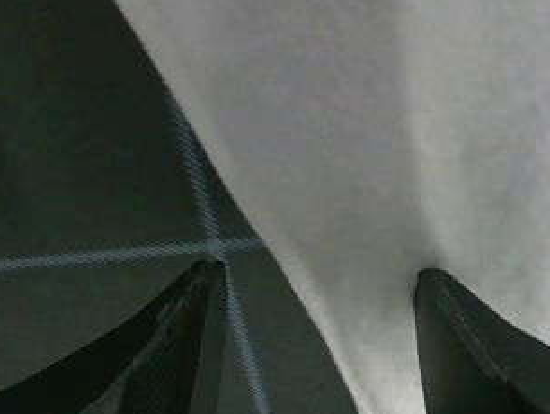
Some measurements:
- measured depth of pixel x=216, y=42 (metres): 0.129
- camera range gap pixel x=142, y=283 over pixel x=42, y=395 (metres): 0.087
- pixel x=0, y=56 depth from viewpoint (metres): 0.141
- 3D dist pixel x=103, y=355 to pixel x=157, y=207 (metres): 0.063
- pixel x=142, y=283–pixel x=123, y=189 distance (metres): 0.027
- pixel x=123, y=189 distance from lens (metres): 0.157
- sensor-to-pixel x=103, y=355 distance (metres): 0.099
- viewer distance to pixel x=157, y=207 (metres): 0.158
